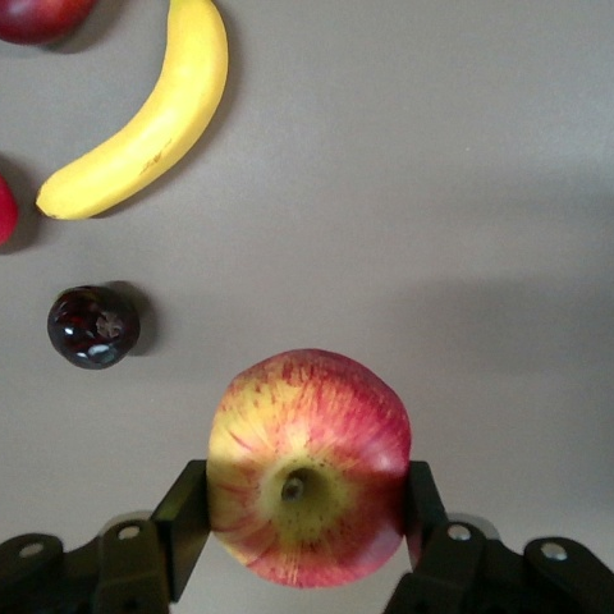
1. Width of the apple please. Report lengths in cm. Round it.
roughly 6cm
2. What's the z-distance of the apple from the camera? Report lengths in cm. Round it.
About 14cm.
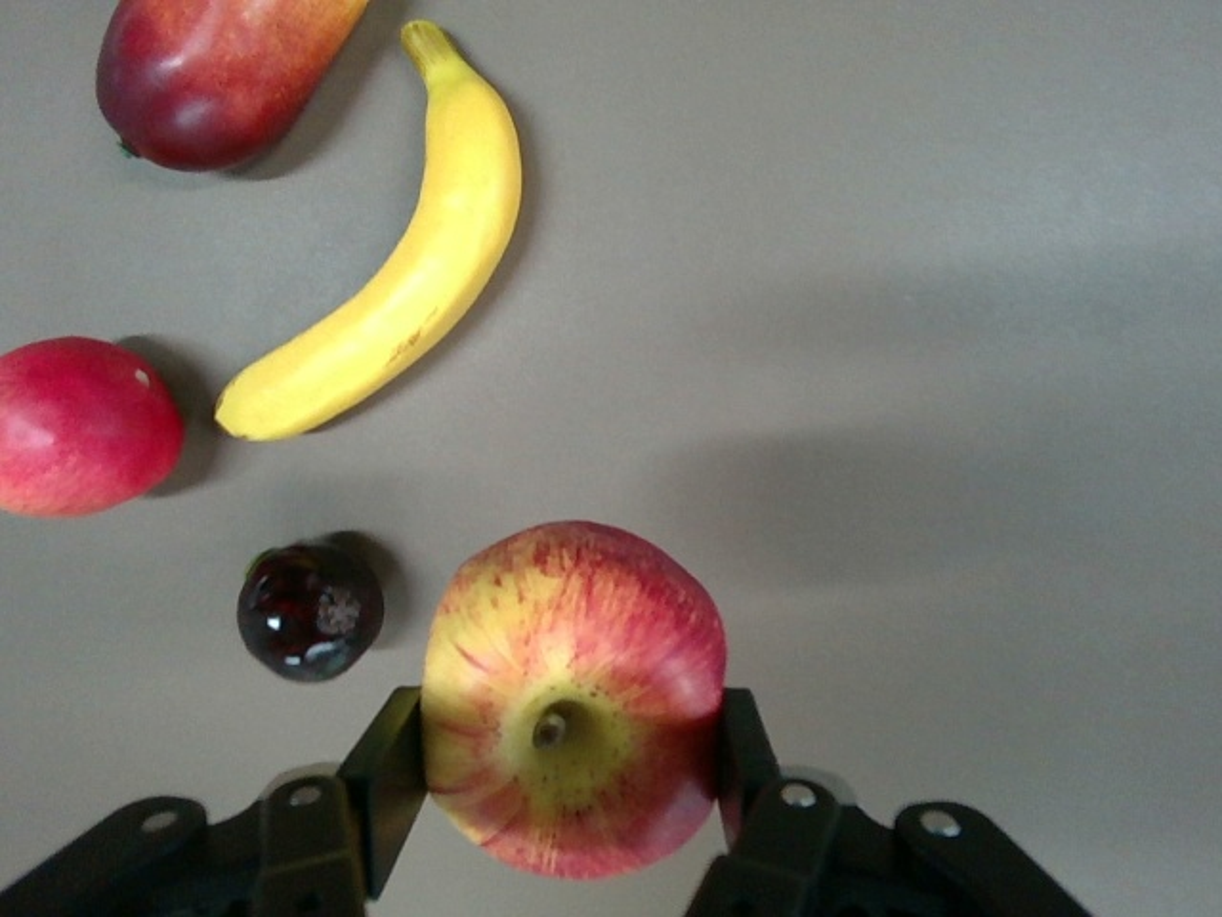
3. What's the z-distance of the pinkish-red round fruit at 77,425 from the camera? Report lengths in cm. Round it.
About 29cm.
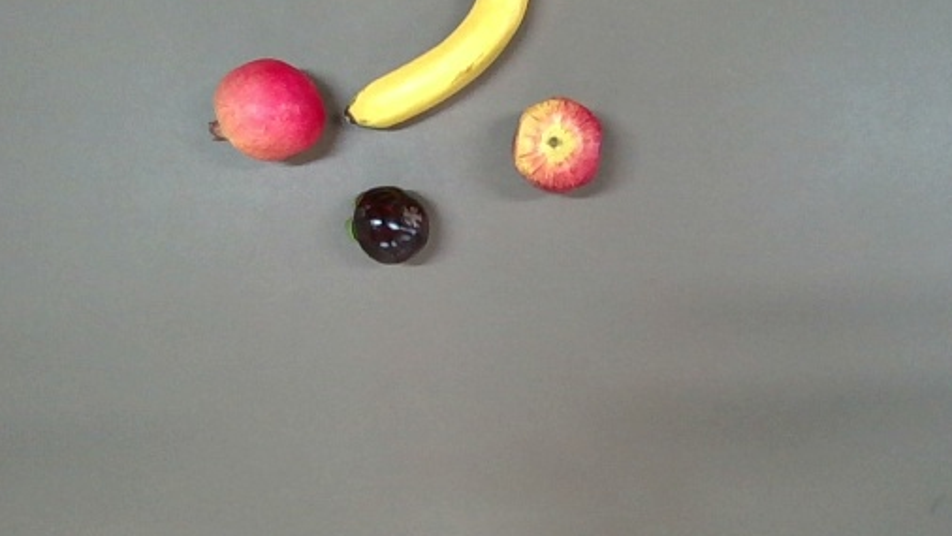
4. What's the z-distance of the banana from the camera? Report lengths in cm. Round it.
About 55cm.
